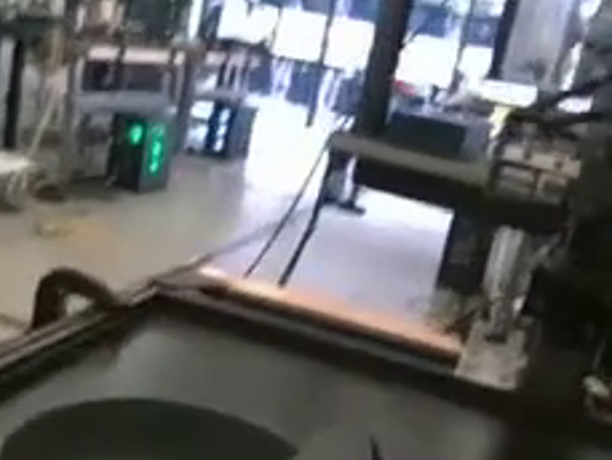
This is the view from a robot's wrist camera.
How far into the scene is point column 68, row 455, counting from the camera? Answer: approx. 40 cm
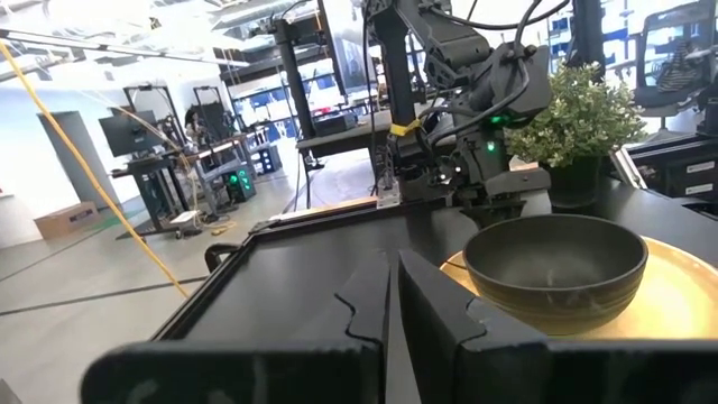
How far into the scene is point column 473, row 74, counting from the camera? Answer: approx. 41 cm
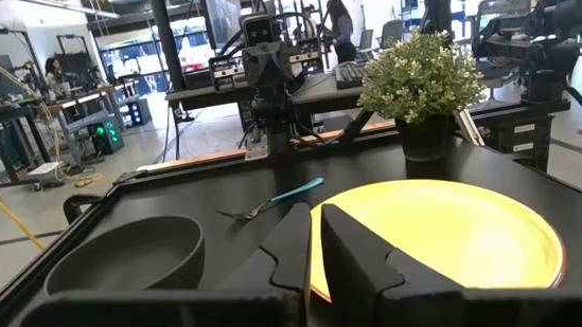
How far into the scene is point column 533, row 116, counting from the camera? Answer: approx. 76 cm
